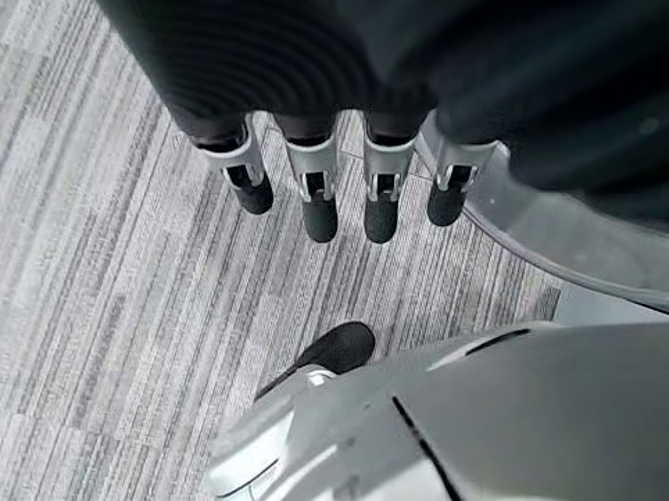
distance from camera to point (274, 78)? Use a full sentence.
Point (274, 78) sits 0.080 metres from the camera.
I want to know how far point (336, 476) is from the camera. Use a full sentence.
Point (336, 476) appears at a camera distance of 0.094 metres.
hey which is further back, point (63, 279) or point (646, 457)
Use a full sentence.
Given point (63, 279) and point (646, 457), the farther one from the lens is point (63, 279).
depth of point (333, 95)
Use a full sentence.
The range from the camera to point (333, 95) is 0.085 metres.
